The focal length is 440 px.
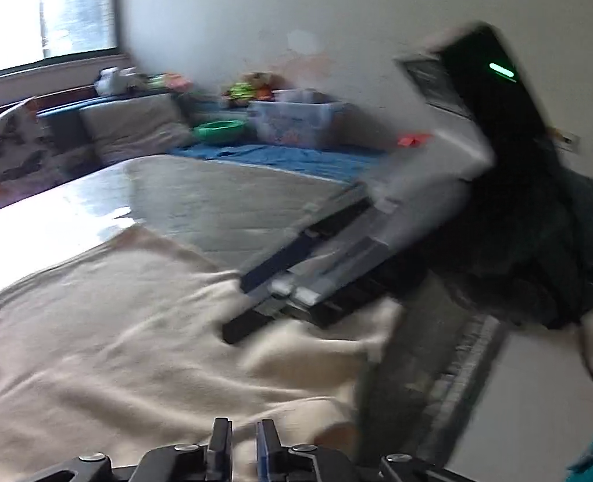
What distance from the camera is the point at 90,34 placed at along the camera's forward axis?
2.79 m

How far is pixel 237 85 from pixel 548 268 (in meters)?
2.57

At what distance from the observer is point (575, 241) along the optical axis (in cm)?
18.3

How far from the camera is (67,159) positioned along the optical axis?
6.653ft

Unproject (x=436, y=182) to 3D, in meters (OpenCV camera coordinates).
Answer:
(0.060, -0.027, 0.178)

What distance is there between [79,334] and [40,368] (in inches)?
1.67

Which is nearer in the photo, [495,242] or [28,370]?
[495,242]

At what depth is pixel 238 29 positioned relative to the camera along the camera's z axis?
8.039 ft

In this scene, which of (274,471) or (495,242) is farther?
(495,242)

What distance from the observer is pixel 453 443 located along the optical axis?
0.755 feet

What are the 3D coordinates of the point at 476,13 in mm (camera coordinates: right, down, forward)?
(867, -1111, 1728)

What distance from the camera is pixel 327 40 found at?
7.199 ft

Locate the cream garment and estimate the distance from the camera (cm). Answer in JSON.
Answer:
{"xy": [100, 346], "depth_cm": 27.2}

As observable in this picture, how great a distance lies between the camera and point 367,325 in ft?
1.02

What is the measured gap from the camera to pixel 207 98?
8.572 ft

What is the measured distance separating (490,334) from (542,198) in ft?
0.55

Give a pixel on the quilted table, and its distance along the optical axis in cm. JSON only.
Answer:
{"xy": [217, 206], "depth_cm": 54.1}

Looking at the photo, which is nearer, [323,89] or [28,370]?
[28,370]

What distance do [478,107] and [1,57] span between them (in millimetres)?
3173
